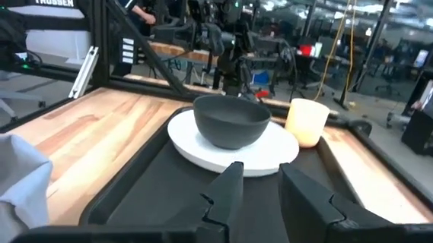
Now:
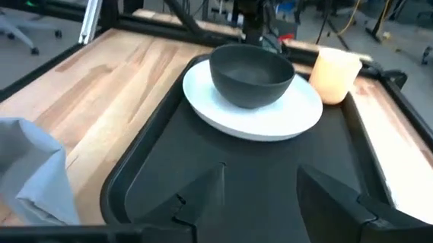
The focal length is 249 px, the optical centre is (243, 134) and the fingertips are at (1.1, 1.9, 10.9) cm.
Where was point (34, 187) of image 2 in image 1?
[18, 192]
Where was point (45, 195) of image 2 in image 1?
[28, 201]
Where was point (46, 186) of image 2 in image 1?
[29, 193]
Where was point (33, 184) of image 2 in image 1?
[17, 189]
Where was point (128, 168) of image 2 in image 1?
[110, 198]
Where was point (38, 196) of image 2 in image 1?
[21, 200]
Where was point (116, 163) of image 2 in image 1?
[97, 194]
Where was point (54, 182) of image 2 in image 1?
[37, 192]
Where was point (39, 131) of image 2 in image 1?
[29, 146]
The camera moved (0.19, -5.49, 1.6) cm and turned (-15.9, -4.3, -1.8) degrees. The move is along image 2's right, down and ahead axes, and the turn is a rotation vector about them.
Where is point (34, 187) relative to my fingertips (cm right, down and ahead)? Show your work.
Match in image 1: (18, 192)
Lens distortion: small
Without the rotation = (18, 192) rotated by (15.9, 4.3, 1.8) degrees = (53, 114)
Parallax in y = 114 − 187 = -73 px
Pixels from centre = 114 − 134 = -20 px
Depth = (focal length × move down − pixels from centre × move ahead) ÷ parallax = (249 × (-5.49) − (-20) × 1.6) ÷ (-73) = (-1367.01 − (-32)) ÷ (-73) = -1335.01 ÷ (-73) = 18.3 cm
Right of the camera ≈ -15.6 cm
Down from the camera ≈ 4.1 cm
From the fingertips = (right, down, depth) − fingertips = (-15.6, 4.1, 18.3) − (1.1, 1.9, 10.9) = (-16.7, 2.2, 7.4) cm
Between the fingers? no
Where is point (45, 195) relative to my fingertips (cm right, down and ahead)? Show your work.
Match in image 1: (28, 201)
Lens distortion: small
Without the rotation = (28, 201) rotated by (15.9, 4.3, 1.8) degrees = (64, 123)
Parallax in y = 123 − 195 = -72 px
Pixels from centre = 123 − 134 = -11 px
Depth = (focal length × move down − pixels from centre × move ahead) ÷ parallax = (249 × (-5.49) − (-11) × 1.6) ÷ (-72) = (-1367.01 − (-17.6)) ÷ (-72) = -1349.41 ÷ (-72) = 18.7 cm
Right of the camera ≈ -15.1 cm
Down from the camera ≈ 4.7 cm
From the fingertips = (right, down, depth) − fingertips = (-15.1, 4.7, 18.7) − (1.1, 1.9, 10.9) = (-16.2, 2.8, 7.8) cm
Between the fingers? no
